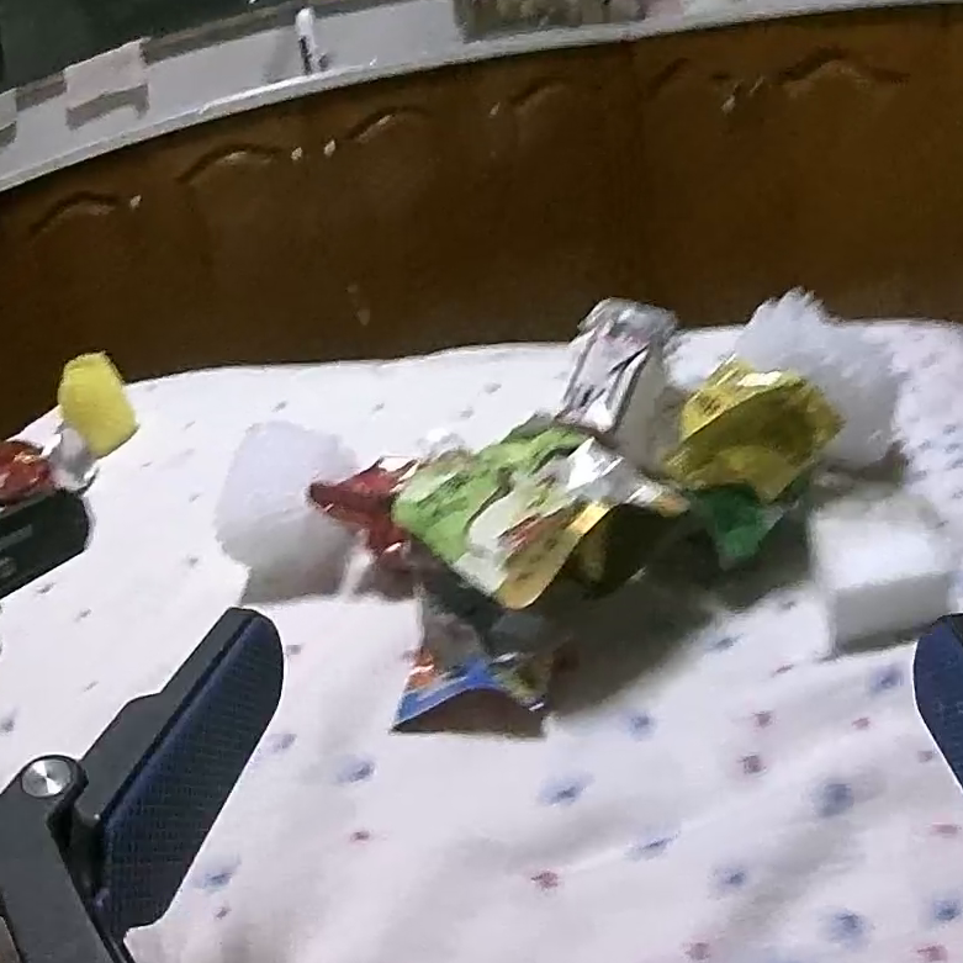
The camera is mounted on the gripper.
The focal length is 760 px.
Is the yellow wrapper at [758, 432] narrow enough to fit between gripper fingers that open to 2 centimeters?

no

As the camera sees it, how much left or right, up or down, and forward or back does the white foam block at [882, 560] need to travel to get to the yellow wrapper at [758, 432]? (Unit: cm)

left by 4 centimeters, up by 5 centimeters, forward by 3 centimeters

